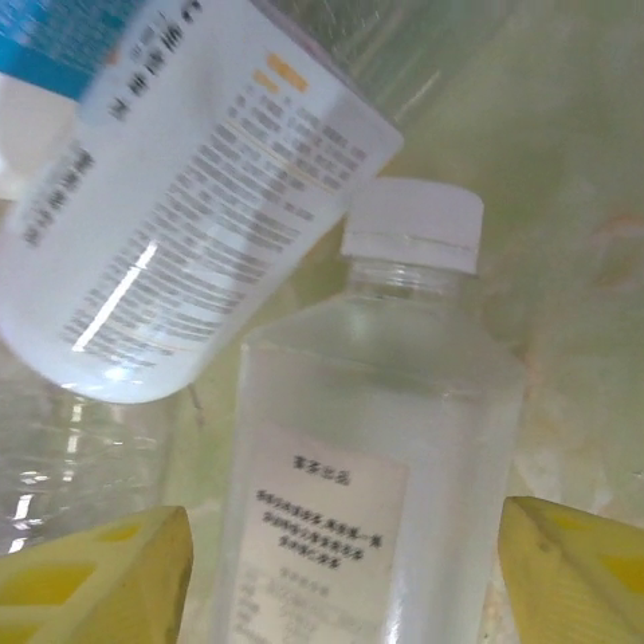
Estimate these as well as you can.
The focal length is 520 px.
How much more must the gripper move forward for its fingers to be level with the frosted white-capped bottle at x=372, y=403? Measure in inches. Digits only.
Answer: 0.5
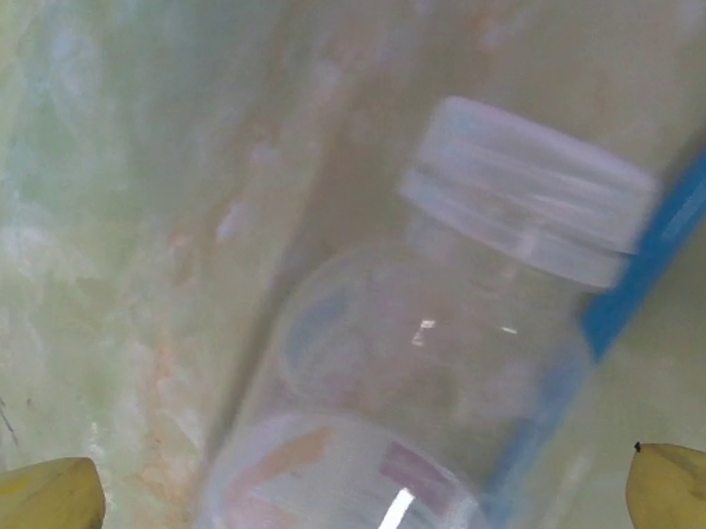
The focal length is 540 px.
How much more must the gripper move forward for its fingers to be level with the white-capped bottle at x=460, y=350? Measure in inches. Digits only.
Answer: 1.8
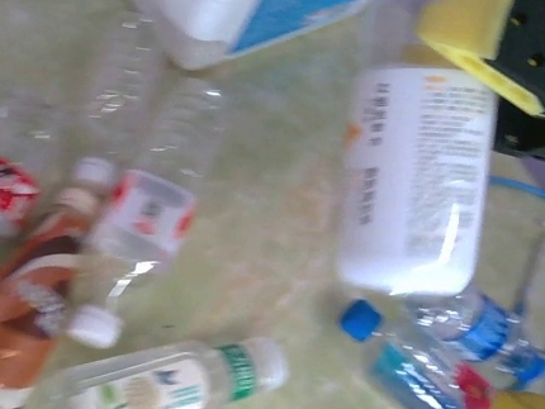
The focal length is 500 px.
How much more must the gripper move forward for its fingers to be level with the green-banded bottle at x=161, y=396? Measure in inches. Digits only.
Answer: 5.8
